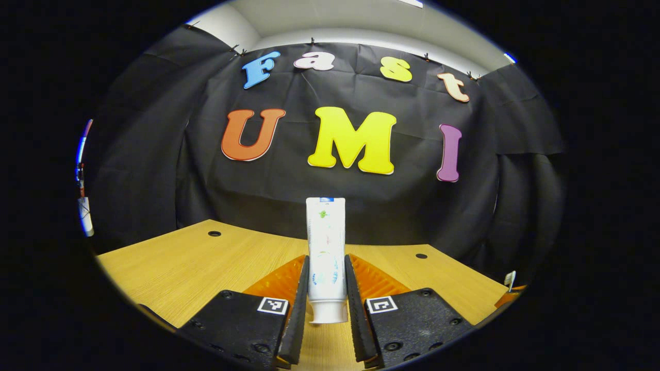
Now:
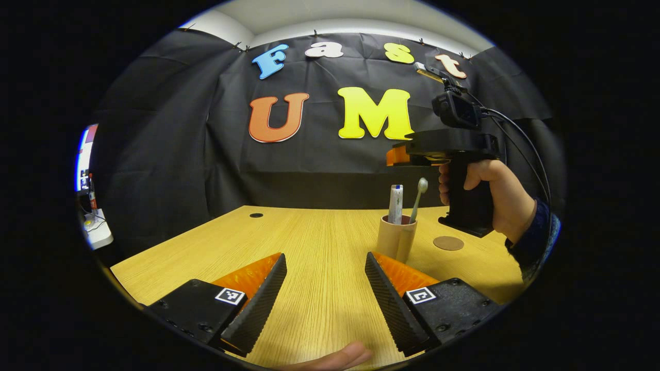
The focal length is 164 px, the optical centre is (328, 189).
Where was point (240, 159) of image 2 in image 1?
[208, 173]
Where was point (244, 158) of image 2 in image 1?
[213, 173]
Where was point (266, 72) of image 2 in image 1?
[251, 82]
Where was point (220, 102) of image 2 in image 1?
[201, 110]
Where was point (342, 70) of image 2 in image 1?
[327, 86]
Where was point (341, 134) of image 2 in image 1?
[310, 160]
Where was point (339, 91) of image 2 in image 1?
[317, 111]
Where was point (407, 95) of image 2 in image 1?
[393, 120]
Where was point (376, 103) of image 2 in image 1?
[355, 127]
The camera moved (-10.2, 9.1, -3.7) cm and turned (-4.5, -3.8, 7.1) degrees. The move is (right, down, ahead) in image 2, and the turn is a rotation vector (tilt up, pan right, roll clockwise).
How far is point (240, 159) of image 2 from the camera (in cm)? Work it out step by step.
In image 1: (208, 173)
Lens distortion: too large to triangulate
Depth by eye ≈ 67.2 cm
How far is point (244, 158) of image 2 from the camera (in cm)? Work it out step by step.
In image 1: (213, 173)
Lens distortion: too large to triangulate
Depth by eye ≈ 67.4 cm
